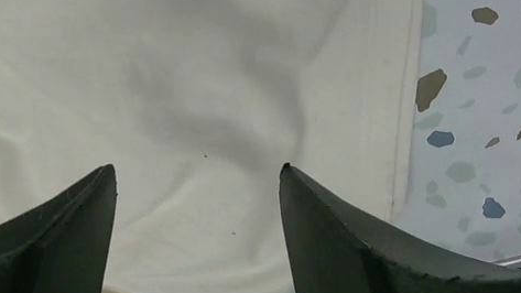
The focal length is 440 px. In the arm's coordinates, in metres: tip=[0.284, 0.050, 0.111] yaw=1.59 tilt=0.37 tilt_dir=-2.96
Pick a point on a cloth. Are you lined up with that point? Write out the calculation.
Cloth: pixel (195, 21)
Going straight down, the gripper lands at: (210, 64)
Gap right in the picture ≈ -0.009 m
Gap up in the picture ≈ 0.024 m
Picture right, in the arm's axes = (cos(yaw), sin(yaw)) = (cos(1.59), sin(1.59)) = (-0.019, 1.000)
Picture up, in the arm's axes = (-sin(yaw), cos(yaw)) = (-1.000, -0.019)
Move = gap right · picture right + gap up · picture up = -0.009 · (-0.019, 1.000) + 0.024 · (-1.000, -0.019) = (-0.024, -0.009) m
Target = tip + move = (0.284, 0.050) + (-0.024, -0.009) = (0.260, 0.041) m
Distance to move = √((-0.024)² + (-0.009)²) = 0.026 m
Lined up (within 0.02 m)? 0.026 ≥ 0.02, so no
